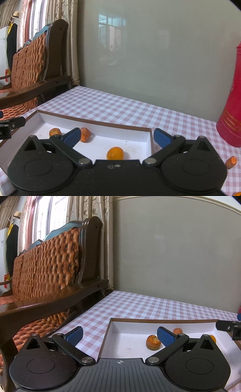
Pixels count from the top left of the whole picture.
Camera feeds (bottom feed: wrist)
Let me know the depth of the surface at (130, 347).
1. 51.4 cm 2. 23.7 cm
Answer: 2
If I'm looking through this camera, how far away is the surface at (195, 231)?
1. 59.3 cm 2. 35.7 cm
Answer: 2
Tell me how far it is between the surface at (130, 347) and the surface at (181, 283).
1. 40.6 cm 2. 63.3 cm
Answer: 1
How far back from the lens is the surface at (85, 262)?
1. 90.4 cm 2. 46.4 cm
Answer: 2
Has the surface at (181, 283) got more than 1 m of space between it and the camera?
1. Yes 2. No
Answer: 2
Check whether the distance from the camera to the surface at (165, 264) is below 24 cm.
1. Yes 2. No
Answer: 2
